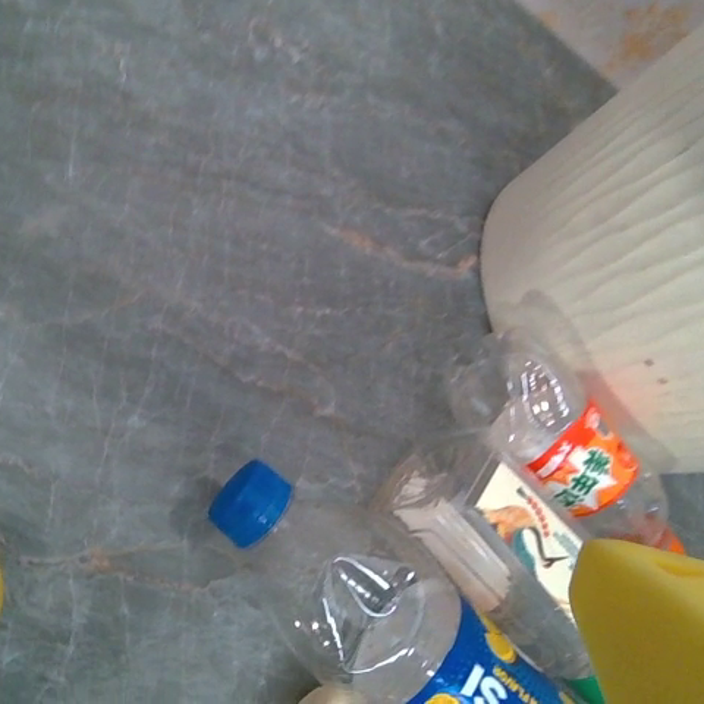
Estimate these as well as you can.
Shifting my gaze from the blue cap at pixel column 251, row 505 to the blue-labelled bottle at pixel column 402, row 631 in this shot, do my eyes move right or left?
Right.
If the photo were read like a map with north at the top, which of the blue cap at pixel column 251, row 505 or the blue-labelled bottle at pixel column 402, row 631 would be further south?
The blue-labelled bottle.
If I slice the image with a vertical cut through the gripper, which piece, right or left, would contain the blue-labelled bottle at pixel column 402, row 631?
Right.
